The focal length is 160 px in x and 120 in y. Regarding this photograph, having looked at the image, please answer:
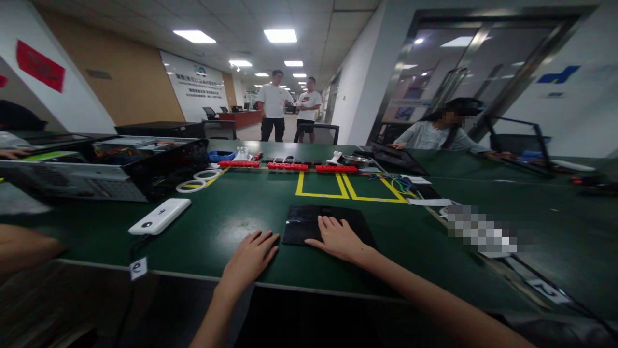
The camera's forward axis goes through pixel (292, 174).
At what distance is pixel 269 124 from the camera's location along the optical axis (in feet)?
10.029

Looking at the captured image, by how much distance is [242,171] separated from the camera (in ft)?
2.448

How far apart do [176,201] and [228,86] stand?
9.364m

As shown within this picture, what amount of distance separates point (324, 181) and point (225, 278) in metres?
0.522

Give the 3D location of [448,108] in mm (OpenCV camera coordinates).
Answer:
(1003, -565, 995)

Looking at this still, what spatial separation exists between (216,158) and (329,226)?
751 millimetres

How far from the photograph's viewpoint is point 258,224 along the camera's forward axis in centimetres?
42.7

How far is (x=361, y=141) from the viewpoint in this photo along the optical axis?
2743 millimetres

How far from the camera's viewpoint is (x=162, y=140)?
2.402 ft

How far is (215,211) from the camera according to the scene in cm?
47.7

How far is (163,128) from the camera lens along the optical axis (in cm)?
108.8

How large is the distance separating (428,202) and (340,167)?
0.357 m

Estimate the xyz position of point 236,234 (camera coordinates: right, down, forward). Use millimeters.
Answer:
(-141, 201, 389)

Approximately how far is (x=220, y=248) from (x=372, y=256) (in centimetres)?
32.2

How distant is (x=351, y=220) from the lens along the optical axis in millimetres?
430

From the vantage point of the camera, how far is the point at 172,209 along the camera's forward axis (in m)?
0.438

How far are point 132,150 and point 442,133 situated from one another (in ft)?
6.819

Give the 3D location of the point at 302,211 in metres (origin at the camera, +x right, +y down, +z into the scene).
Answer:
(0.031, 0.148, 0.459)
